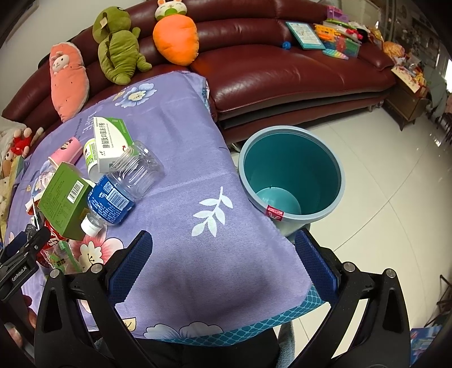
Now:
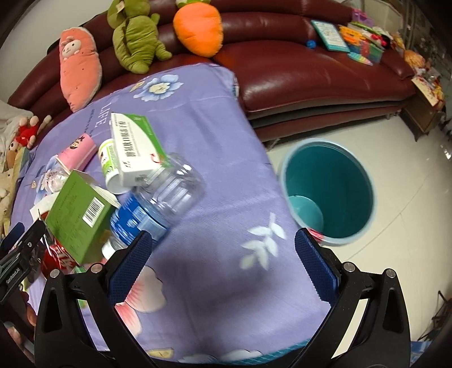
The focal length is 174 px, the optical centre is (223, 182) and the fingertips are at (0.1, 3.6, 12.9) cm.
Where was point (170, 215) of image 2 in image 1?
[133, 189]
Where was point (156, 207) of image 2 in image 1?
[122, 183]
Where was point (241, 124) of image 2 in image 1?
[200, 119]
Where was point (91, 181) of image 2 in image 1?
[77, 172]
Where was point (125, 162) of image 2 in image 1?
[101, 151]
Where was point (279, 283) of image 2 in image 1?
[228, 249]
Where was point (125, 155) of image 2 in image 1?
[102, 146]
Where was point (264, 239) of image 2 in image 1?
[213, 209]
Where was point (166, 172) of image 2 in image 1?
[131, 155]
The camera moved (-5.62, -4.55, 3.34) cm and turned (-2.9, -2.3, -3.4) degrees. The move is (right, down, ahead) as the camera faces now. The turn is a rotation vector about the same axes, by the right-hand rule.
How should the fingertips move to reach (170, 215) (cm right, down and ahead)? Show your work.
Match in image 1: (133, 189)
Lens distortion: significant, but it mostly cancels in the depth
Corrected for the turn = (133, 189) rotated by (2.9, 2.3, 3.4) degrees = (142, 175)
Disparity in y = 175 − 215 = -40 px
Pixels from centre = 175 − 182 = -7 px
Depth = (focal length × move down − pixels from centre × move ahead) ÷ disparity = (174 × (-4.55) − (-7) × 3.34) ÷ (-40) = (-791.7 − (-23.38)) ÷ (-40) = -768.32 ÷ (-40) = 19.2 cm
Right of the camera ≈ -6.1 cm
Down from the camera ≈ 3.8 cm
Offset = (right, down, depth) − fingertips = (-6.1, 3.8, 19.2) − (0.1, 3.6, 12.9) = (-6.2, 0.2, 6.3) cm
Would closing now pinch that exact spot? no
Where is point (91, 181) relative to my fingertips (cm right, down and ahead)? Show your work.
Match in image 1: (77, 172)
Lens distortion: too large to triangulate
Estimated depth ≈ 19.5 cm
Right of the camera ≈ -18.6 cm
Down from the camera ≈ -0.1 cm
Offset = (right, down, depth) − fingertips = (-18.6, -0.1, 19.5) − (0.1, 3.6, 12.9) = (-18.7, -3.7, 6.6) cm
Would closing now pinch that exact spot? no
